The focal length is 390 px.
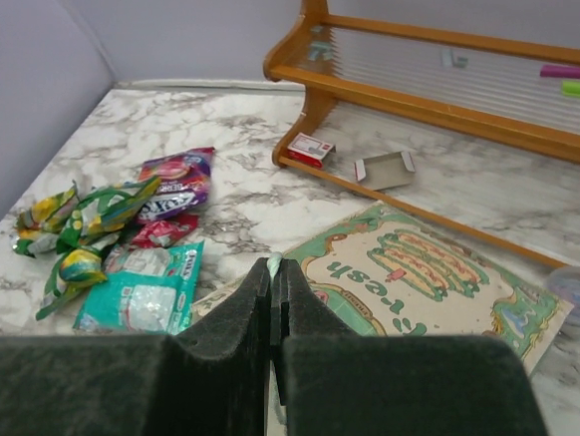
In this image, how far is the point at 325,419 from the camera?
0.098 ft

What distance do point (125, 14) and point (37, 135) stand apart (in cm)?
30.2

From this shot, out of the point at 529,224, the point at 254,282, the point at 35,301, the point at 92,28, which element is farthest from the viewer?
the point at 92,28

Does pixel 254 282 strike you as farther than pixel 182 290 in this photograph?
No

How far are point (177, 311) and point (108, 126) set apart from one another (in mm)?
511

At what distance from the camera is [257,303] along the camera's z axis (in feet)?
0.319

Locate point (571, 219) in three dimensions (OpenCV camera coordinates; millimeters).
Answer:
(345, 2, 471)

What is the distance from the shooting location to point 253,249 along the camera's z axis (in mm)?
558

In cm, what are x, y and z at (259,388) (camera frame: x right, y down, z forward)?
(-0.5, 2.9, 6.7)

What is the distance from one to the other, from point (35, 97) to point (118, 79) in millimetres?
205

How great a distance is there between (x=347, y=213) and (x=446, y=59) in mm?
230

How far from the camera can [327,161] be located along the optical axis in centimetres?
60.0

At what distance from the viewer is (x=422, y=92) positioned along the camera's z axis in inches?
17.58

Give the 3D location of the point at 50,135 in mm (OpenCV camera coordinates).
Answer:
(-503, -174, 820)

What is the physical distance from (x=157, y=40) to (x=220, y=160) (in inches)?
12.92

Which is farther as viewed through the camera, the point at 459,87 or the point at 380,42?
the point at 380,42

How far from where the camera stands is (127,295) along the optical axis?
513mm

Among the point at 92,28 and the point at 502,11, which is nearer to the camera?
the point at 502,11

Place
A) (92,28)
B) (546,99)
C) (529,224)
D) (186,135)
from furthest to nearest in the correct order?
1. (92,28)
2. (186,135)
3. (529,224)
4. (546,99)

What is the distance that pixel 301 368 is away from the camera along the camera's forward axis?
33 mm

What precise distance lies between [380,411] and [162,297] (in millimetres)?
513

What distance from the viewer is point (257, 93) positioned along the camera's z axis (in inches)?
30.43

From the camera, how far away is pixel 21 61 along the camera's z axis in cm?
74.7
